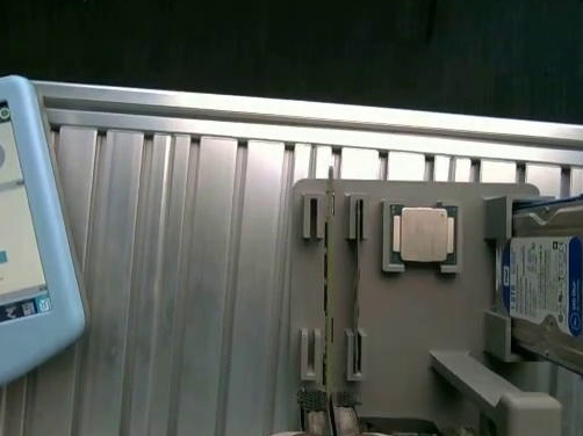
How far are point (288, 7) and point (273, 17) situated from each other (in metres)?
0.051

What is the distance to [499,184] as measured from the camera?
38.1 cm

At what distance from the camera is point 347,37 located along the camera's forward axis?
124.8 cm

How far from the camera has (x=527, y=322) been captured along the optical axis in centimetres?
31.4

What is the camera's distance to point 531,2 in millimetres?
1266

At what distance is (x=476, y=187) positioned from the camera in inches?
14.96

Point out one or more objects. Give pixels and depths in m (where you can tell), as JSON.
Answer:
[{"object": "silver hard drive", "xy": [558, 290], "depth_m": 0.279}, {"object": "ram", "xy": [331, 293]}, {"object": "square processor chip", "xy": [423, 234], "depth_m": 0.363}, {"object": "ribbed metal table", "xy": [167, 293], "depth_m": 0.382}]

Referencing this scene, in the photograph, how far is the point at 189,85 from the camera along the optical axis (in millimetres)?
1236

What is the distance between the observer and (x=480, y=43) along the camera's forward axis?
4.107 ft

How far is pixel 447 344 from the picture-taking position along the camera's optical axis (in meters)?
0.372

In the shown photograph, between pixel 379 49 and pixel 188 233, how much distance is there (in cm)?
103.4

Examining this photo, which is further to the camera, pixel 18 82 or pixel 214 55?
pixel 214 55

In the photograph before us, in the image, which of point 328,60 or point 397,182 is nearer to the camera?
point 397,182

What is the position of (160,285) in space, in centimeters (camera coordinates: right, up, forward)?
(-10.9, -5.7, 38.2)

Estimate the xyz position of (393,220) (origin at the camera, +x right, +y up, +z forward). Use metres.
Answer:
(0.082, -0.003, 0.367)

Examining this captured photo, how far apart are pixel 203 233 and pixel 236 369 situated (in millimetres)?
116

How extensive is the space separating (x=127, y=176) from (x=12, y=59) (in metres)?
1.117
